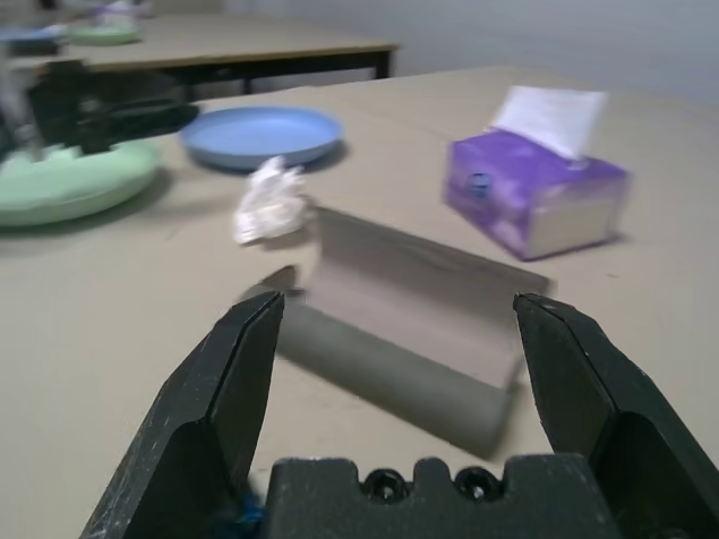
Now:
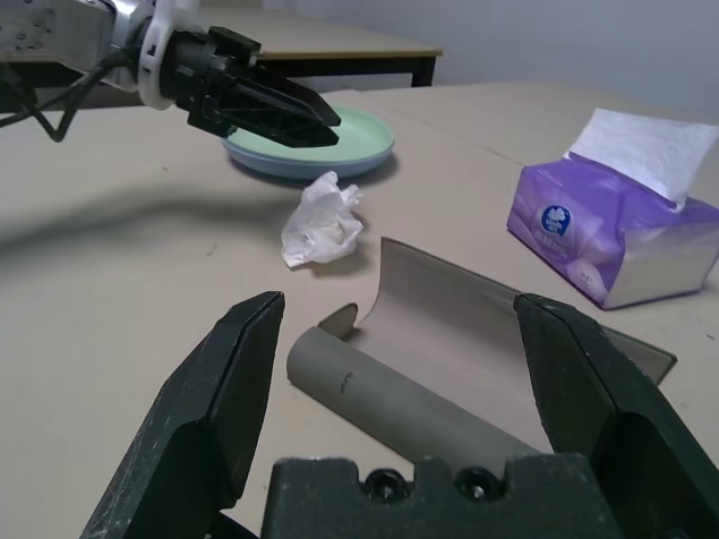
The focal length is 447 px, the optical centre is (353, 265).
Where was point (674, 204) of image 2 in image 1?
[574, 163]
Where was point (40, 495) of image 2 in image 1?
[21, 431]
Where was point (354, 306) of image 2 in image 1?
[292, 268]
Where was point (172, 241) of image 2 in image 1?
[133, 229]
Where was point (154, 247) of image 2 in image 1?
[116, 235]
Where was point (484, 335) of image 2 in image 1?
[409, 285]
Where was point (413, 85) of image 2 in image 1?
[374, 78]
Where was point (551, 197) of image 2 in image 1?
[477, 166]
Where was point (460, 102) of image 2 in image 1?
[411, 91]
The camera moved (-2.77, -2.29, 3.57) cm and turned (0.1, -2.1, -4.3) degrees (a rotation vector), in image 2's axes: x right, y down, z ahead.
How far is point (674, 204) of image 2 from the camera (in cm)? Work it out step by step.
Same point in image 1: (574, 163)
Lens distortion: small
Without the rotation = (574, 163) rotated by (-0.1, 2.1, 4.3) degrees = (602, 180)
Parallax in x = 602 - 674 = -72 px
Pixels from centre = 602 - 353 = 249 px
Depth = (focal length * move right - pixels from centre * move ahead) / parallax = (447 * (-2.77) - 249 * 3.57) / (-72) = (-1238.19 - 888.93) / (-72) = -2127.12 / (-72) = 29.5 cm
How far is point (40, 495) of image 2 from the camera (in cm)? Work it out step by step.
Same point in image 1: (21, 431)
Lens distortion: small
Without the rotation = (21, 431) rotated by (-0.1, 2.1, 4.3) degrees = (34, 403)
Parallax in y = 403 - 495 = -92 px
Pixels from centre = 403 - 265 = 138 px
Depth = (focal length * move down - pixels from centre * move ahead) / parallax = (447 * (-2.29) - 138 * 3.57) / (-92) = (-1023.63 - 492.66) / (-92) = -1516.29 / (-92) = 16.5 cm
